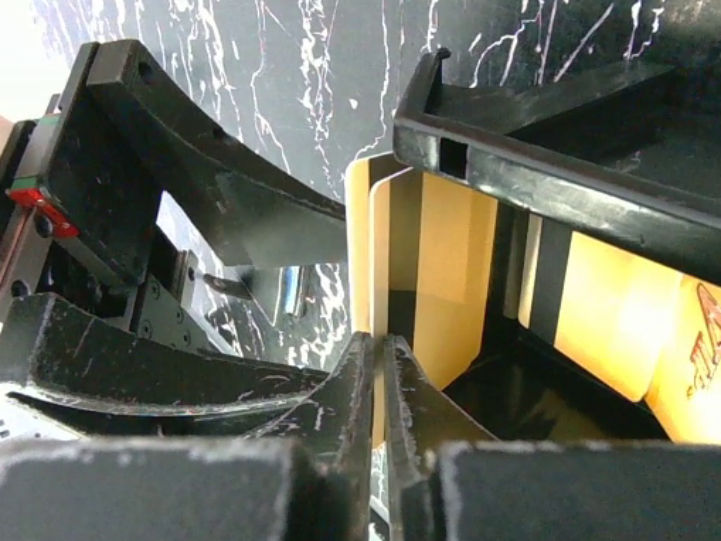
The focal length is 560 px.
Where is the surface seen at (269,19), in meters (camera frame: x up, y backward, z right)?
(0.121, -0.270, -0.044)

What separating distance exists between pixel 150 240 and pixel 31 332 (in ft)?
0.242

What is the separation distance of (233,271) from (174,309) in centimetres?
24.2

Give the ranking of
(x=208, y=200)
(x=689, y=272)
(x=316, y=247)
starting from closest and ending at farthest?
(x=689, y=272), (x=208, y=200), (x=316, y=247)

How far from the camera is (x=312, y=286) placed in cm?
34.7

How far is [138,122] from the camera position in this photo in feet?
0.571

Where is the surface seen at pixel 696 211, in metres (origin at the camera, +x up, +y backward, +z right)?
(0.008, -0.075, 0.047)

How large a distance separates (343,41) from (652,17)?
13.1 cm

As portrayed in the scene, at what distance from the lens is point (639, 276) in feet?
0.495

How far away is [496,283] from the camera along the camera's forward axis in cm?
18.4

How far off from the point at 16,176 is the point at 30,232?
0.050 feet

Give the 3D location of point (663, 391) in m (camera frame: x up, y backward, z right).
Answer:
(-0.035, -0.154, 0.087)

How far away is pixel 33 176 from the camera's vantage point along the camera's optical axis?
0.468ft

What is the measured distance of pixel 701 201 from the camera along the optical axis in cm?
7.6

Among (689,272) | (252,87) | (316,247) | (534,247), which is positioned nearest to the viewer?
(689,272)

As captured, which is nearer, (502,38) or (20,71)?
(502,38)

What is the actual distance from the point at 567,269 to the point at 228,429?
4.51 inches

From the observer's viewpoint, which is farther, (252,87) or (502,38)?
(252,87)

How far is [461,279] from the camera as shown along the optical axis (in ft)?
0.544

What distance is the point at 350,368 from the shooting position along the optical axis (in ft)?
0.371

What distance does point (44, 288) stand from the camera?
0.157m

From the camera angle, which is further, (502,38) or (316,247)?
(316,247)

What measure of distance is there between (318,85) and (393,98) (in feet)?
0.170
